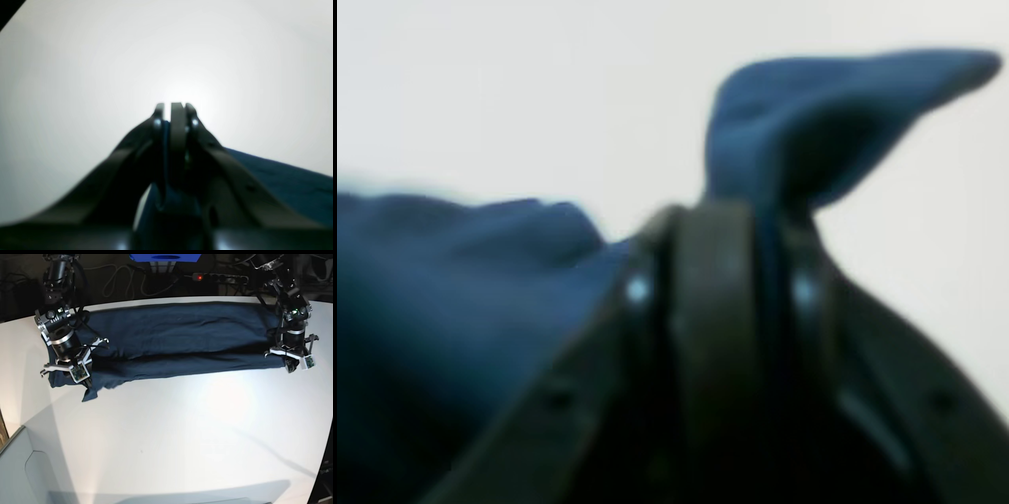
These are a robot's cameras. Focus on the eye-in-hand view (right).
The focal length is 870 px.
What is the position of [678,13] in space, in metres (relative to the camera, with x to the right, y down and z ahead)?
(0.003, -0.078, 0.298)

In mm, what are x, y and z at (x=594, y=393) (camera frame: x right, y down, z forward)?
(-7, 14, 86)

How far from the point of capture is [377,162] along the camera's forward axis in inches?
9.71

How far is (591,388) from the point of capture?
0.09 metres

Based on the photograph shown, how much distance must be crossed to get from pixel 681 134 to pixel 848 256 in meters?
0.07

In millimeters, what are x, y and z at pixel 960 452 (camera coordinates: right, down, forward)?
(25, 18, 73)

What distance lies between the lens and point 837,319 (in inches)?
3.73

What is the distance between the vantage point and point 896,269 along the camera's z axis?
0.924ft

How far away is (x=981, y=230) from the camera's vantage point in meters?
0.30

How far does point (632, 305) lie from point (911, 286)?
0.20 meters

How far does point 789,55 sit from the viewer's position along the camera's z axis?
305mm

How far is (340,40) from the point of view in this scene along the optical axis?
0.849 ft

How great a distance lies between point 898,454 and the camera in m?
0.08

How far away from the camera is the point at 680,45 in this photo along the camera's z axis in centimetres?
29.3
